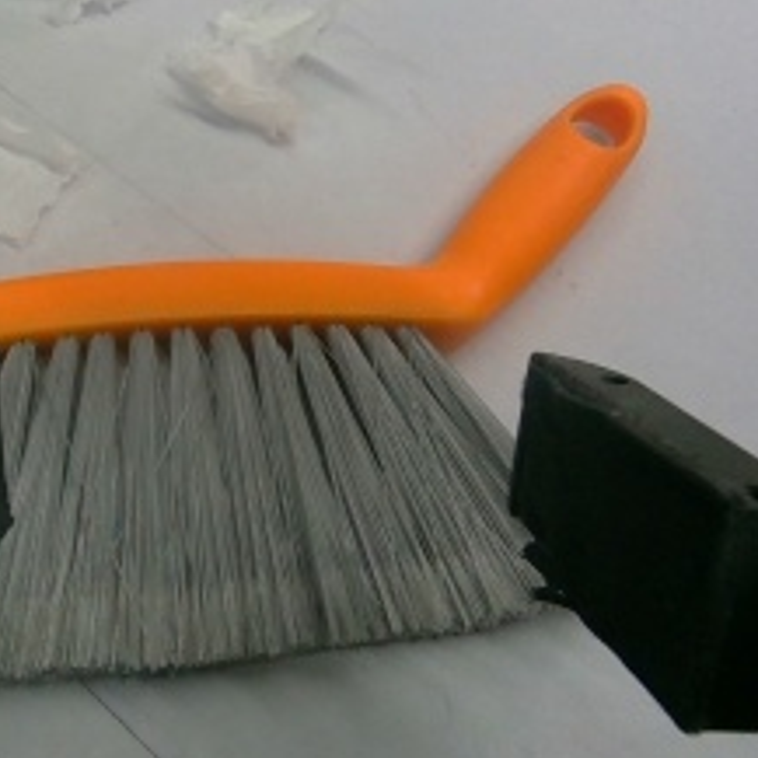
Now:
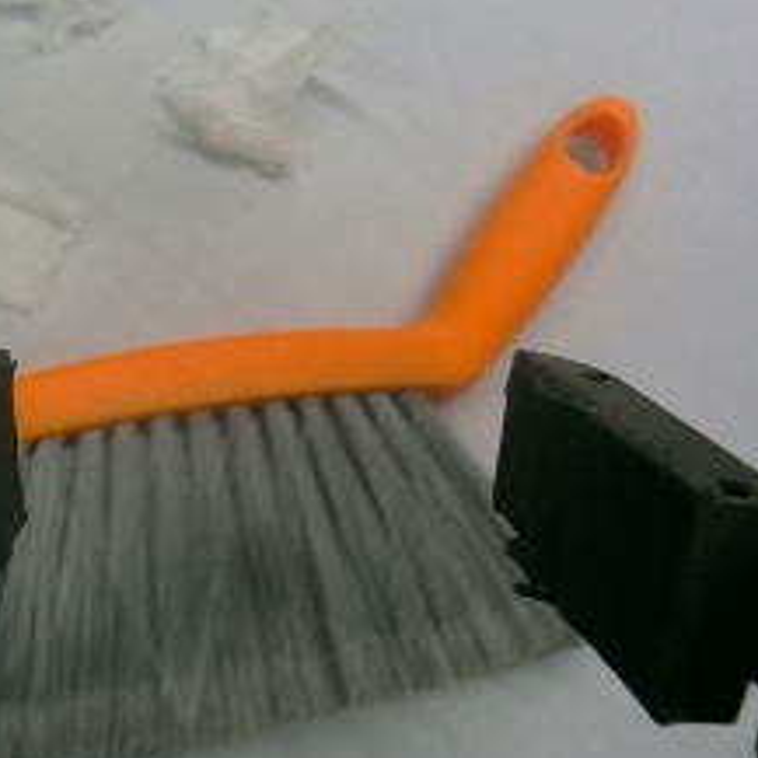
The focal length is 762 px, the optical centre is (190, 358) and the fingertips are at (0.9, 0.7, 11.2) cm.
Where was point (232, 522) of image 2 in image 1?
[211, 440]
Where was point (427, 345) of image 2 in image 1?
[429, 286]
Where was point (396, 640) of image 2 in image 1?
[385, 581]
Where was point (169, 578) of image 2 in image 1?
[139, 486]
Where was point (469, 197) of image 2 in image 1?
[476, 170]
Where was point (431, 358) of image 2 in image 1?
[432, 297]
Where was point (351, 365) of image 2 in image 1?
[347, 297]
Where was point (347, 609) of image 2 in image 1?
[332, 538]
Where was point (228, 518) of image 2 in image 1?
[208, 436]
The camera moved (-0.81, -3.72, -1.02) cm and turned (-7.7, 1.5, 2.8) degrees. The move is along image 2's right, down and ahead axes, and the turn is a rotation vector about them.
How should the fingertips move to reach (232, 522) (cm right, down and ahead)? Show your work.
In image 1: (211, 440)
Lens distortion: small
Corrected for the turn = (211, 440) rotated by (7.7, -1.5, -2.8) degrees = (192, 337)
Parallax in y = 337 − 522 = -185 px
Pixels from centre = 337 − 358 = -21 px
Depth = (focal length × move down − pixels from centre × move ahead) ÷ parallax = (762 × (-3.72) − (-21) × (-1.02)) ÷ (-185) = (-2834.64 − 21.42) ÷ (-185) = -2856.06 ÷ (-185) = 15.4 cm
Right of the camera = (x − centre x) × depth ÷ focal length = (232 − 190) × 15.4 ÷ 762 = 0.8 cm
Down from the camera = (y − centre y) × depth ÷ focal length = (522 − 358) × 15.4 ÷ 762 = 3.3 cm
From the fingertips = (right, down, depth) − fingertips = (0.8, 3.3, 15.4) − (0.9, 0.7, 11.2) = (-0.1, 2.6, 4.2) cm
Between the fingers? no
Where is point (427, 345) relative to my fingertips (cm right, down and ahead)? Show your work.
In image 1: (429, 286)
Lens distortion: small
Corrected for the turn = (429, 286) rotated by (7.7, -1.5, -2.8) degrees = (406, 170)
Parallax in y = 170 − 345 = -175 px
Pixels from centre = 170 − 358 = -188 px
Depth = (focal length × move down − pixels from centre × move ahead) ÷ parallax = (762 × (-3.72) − (-188) × (-1.02)) ÷ (-175) = (-2834.64 − 191.76) ÷ (-175) = -3026.4 ÷ (-175) = 17.3 cm
Right of the camera = (x − centre x) × depth ÷ focal length = (427 − 190) × 17.3 ÷ 762 = 5.4 cm
Down from the camera = (y − centre y) × depth ÷ focal length = (345 − 358) × 17.3 ÷ 762 = -0.3 cm
From the fingertips = (right, down, depth) − fingertips = (5.4, -0.3, 17.3) − (0.9, 0.7, 11.2) = (4.5, -1.0, 6.1) cm
Between the fingers? no
